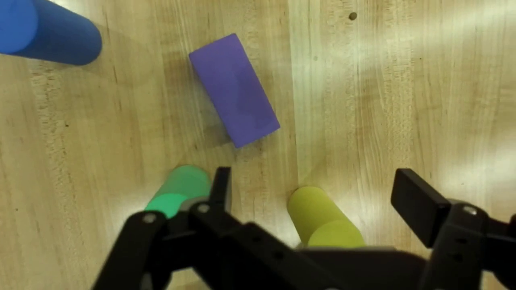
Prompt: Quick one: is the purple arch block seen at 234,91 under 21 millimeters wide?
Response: No

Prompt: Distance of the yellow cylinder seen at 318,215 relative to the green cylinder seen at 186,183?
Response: roughly 96 millimeters

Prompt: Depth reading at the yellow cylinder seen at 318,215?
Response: 208 millimeters, roughly.

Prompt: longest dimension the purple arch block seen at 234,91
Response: Approximately 76 millimeters.

